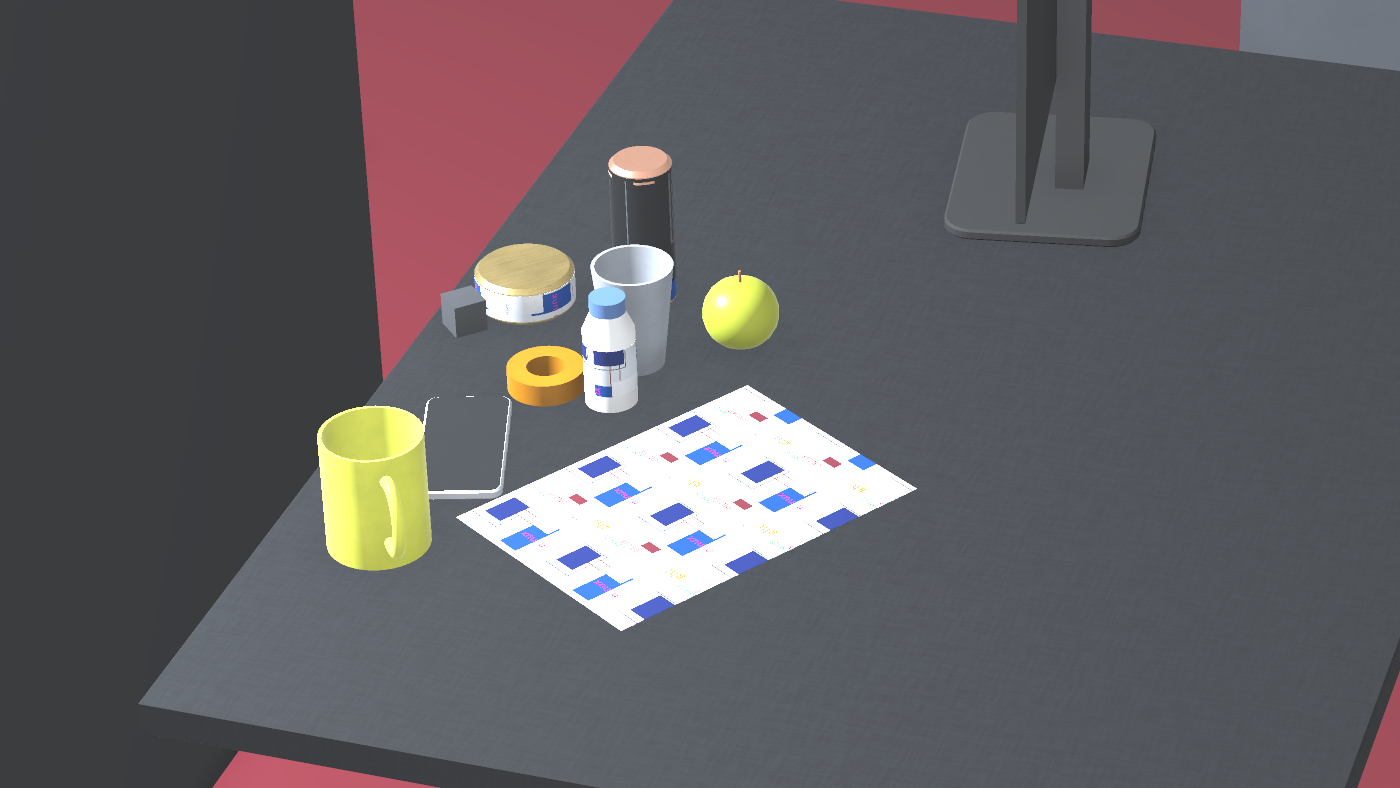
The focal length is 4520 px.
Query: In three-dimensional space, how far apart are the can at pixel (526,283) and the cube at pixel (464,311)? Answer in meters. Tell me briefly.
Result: About 0.06 m, straight-line.
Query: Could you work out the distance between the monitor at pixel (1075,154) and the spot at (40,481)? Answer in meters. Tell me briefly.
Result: Straight line: 0.95 m.
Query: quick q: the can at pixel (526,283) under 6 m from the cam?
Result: Yes.
